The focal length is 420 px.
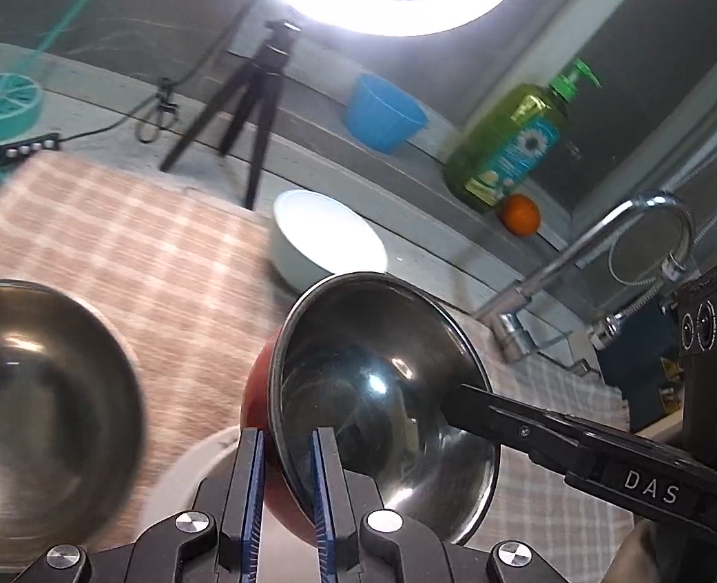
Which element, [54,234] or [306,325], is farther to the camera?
[54,234]

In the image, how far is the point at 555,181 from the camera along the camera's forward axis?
2.490 ft

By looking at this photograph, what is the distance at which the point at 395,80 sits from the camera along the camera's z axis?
581 millimetres

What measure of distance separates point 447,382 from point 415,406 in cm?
1.8

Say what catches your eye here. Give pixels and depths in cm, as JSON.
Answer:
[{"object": "tripod", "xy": [263, 116], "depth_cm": 38.6}, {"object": "blue cup", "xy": [383, 114], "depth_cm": 49.1}, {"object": "green soap bottle", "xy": [510, 149], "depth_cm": 53.3}, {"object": "tap", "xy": [547, 275], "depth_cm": 48.1}, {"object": "orange", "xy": [521, 214], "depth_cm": 63.8}, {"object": "white bowl", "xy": [328, 249], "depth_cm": 34.9}]

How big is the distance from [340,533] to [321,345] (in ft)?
0.319

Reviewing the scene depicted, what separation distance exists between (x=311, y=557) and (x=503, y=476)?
0.830 ft

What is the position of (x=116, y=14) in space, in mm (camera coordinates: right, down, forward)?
(-259, -333, 355)

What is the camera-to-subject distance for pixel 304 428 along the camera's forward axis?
152 mm

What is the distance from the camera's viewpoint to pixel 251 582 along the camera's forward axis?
0.063m

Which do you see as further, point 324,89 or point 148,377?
point 324,89

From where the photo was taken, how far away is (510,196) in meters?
0.654

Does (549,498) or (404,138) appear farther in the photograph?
(404,138)

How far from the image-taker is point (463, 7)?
32.2 cm

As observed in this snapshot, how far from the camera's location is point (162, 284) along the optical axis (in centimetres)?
29.9

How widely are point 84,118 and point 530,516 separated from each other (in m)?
0.687

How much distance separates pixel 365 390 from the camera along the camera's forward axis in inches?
7.04

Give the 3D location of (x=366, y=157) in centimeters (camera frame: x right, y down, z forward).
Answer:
(1.3, -17.4, 53.3)
